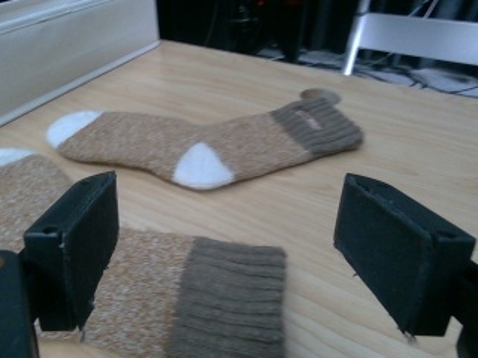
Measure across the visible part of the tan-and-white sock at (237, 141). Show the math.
True size ≈ 29.0 cm
Edges: (66, 157), (361, 130)
Size in the image = √((361 − 66)² + (157 − 130)²) = 296 px
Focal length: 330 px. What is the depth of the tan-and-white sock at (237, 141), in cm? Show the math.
Distance from the camera = focal length × true size ÷ size in the image = 330 × 29.0 ÷ 296 = 32.3 cm
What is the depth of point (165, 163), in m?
0.296
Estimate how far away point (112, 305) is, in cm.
19.8
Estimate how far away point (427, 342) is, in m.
0.185
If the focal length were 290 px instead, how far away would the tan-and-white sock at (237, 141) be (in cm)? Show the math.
Distance from the camera = focal length × true size ÷ size in the image = 290 × 29.0 ÷ 296 = 28.4 cm
